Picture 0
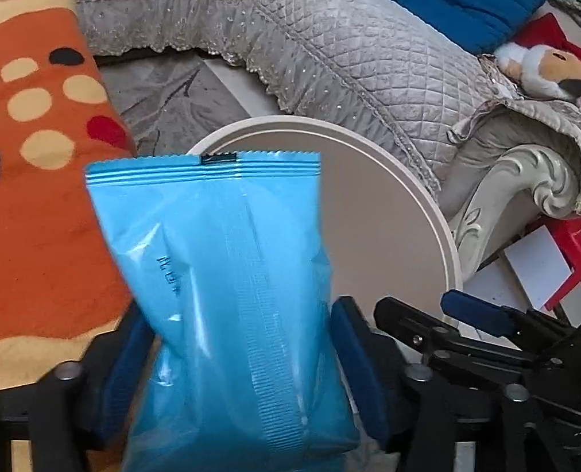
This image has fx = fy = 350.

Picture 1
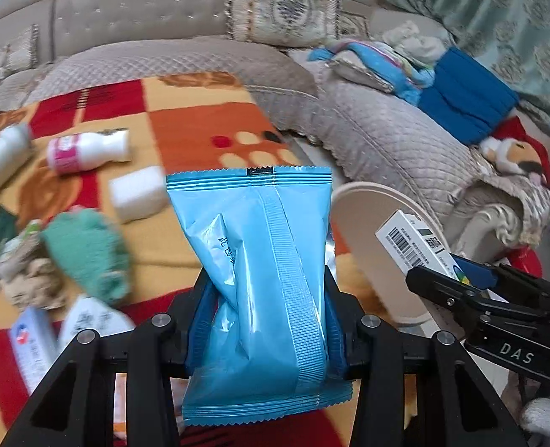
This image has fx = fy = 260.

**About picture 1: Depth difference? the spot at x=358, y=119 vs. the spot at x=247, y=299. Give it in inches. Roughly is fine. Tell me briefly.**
Looks like 34 inches.

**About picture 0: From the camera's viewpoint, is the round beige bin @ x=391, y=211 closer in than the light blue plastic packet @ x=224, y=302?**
Nope

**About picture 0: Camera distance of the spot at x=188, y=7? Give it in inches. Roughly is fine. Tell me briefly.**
It's about 34 inches away.

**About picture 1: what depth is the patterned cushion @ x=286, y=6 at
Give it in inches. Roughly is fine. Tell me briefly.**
Around 43 inches.

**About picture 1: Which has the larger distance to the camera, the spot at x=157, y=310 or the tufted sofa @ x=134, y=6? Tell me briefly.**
The tufted sofa @ x=134, y=6 is more distant.

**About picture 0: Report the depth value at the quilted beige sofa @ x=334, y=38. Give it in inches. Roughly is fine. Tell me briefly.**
27 inches, roughly.

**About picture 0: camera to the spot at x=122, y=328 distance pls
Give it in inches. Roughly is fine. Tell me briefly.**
The camera is 4 inches from the spot at x=122, y=328.

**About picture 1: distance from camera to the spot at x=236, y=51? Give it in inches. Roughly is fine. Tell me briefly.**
39 inches, roughly.

